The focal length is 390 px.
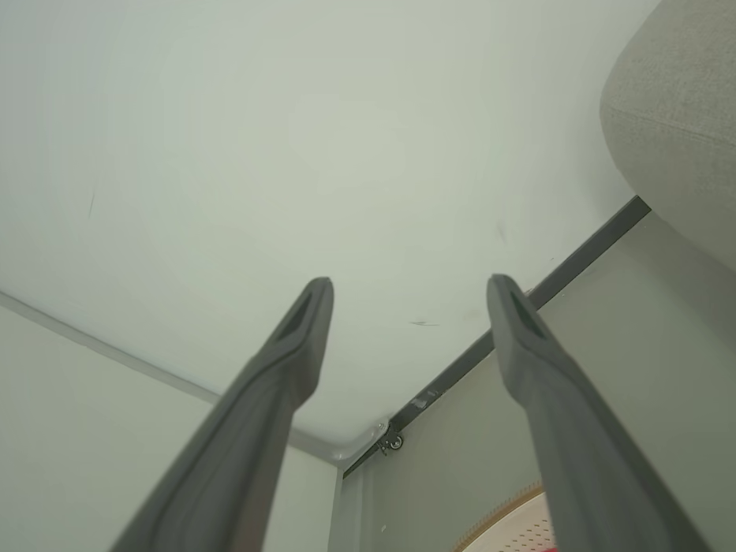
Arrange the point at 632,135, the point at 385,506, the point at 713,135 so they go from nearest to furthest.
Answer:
1. the point at 713,135
2. the point at 632,135
3. the point at 385,506

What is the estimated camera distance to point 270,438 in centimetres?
7.2

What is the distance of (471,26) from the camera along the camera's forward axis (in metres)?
0.60

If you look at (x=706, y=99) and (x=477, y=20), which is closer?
(x=706, y=99)

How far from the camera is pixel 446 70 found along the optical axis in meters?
0.63

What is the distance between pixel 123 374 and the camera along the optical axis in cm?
98.1

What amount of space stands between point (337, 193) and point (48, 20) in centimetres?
50.6

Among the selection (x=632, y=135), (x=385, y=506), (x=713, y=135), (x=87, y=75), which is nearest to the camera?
(x=713, y=135)

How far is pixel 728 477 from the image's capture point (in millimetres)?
404

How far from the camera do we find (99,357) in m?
0.98

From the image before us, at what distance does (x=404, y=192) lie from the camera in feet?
2.42

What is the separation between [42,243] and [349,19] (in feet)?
2.46

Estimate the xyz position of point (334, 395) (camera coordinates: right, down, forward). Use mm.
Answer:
(-89, 319, 1019)

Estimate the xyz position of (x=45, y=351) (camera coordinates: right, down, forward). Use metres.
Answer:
(-0.755, 0.177, 0.920)

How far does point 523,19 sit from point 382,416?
0.93 meters

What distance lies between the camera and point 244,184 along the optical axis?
2.452 feet

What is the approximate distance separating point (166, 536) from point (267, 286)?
0.83 meters

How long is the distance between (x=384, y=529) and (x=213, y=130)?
92.9 centimetres

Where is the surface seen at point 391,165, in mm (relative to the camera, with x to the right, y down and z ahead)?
(44, -197, 712)

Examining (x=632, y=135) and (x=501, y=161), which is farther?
(x=501, y=161)

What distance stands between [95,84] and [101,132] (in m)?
0.08

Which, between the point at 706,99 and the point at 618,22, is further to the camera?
the point at 618,22

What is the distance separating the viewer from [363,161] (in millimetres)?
712
